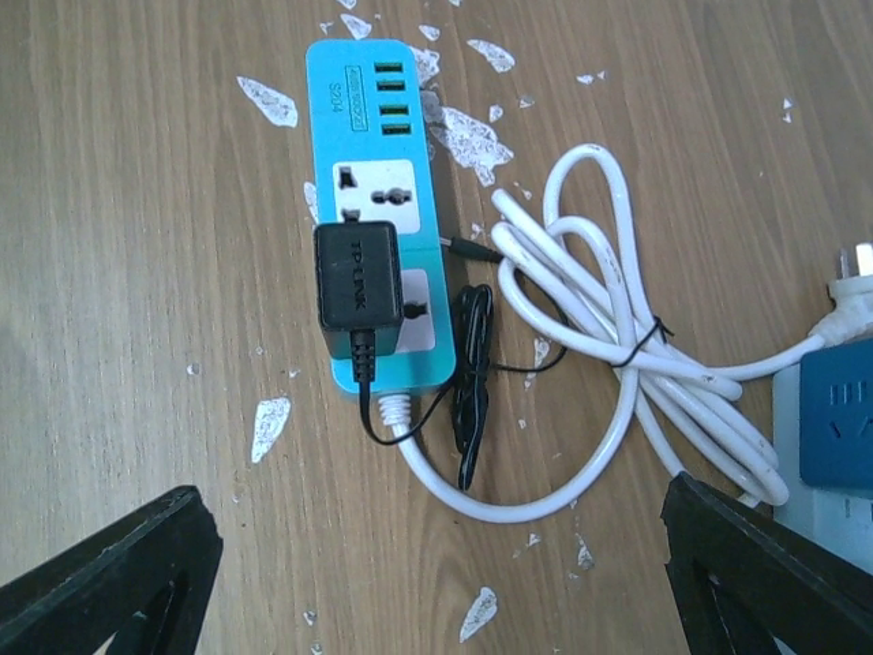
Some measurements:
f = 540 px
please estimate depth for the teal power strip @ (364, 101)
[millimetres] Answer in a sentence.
The distance from the camera to the teal power strip @ (364, 101) is 232 mm.
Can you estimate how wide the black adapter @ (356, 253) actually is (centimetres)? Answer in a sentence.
Edge to edge, the black adapter @ (356, 253) spans 2.5 cm.
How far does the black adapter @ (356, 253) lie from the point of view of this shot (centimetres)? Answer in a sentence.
The distance between the lens and the black adapter @ (356, 253) is 16.5 cm.
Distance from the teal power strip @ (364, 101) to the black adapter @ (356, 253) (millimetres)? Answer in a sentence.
The black adapter @ (356, 253) and the teal power strip @ (364, 101) are 101 mm apart.
